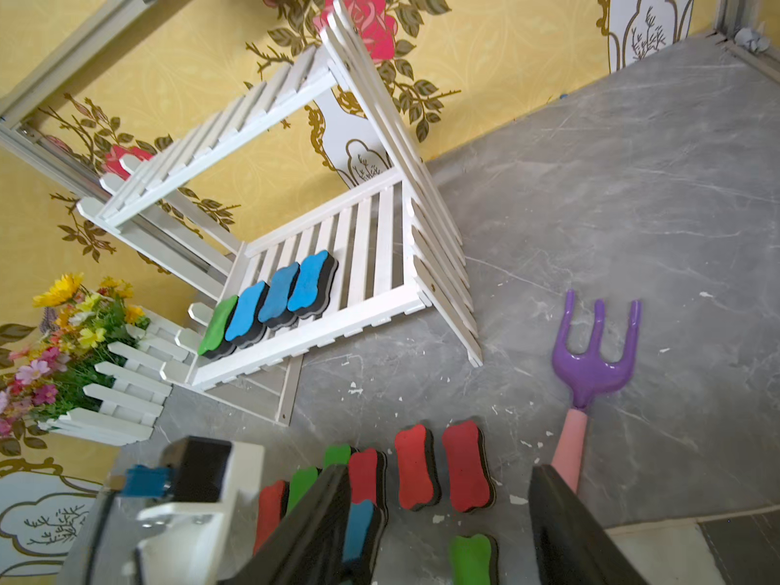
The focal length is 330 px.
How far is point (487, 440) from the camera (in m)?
0.33
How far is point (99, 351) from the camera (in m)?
0.55
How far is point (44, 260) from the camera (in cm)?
60.5
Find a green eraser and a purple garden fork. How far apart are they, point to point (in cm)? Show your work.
Green eraser: pixel (473, 553), depth ~ 26.8 cm
Purple garden fork: pixel (590, 376), depth ~ 31.3 cm
Gap in the image plane ~ 17.1 cm
Depth gap = 31.3 - 26.8 = 4.5 cm
Total distance = sqrt(gap in the image plane**2 + depth gap**2) = sqrt(17.1**2 + 4.5**2) = 17.7 cm
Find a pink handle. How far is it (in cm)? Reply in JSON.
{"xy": [567, 458], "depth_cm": 27.9}
